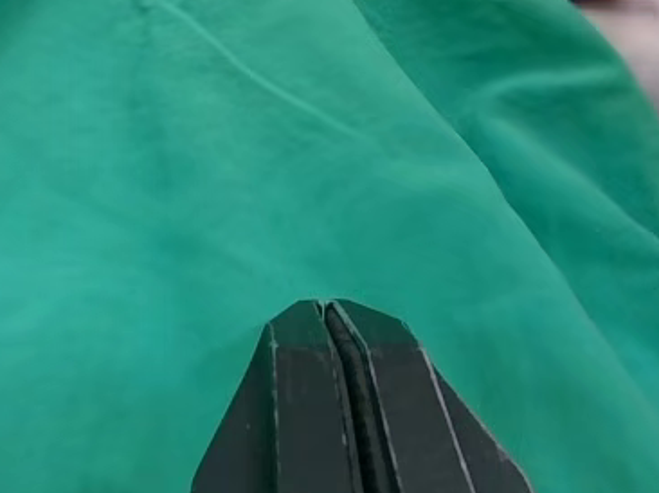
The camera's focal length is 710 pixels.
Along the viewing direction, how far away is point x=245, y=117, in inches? ~5.5 inches
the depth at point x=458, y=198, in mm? ~122 millimetres
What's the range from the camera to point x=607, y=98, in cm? ~16.1 centimetres
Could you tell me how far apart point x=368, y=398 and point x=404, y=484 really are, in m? ~0.011 metres
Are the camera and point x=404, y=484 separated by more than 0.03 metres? yep
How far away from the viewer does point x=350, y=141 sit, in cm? ~13.4 centimetres
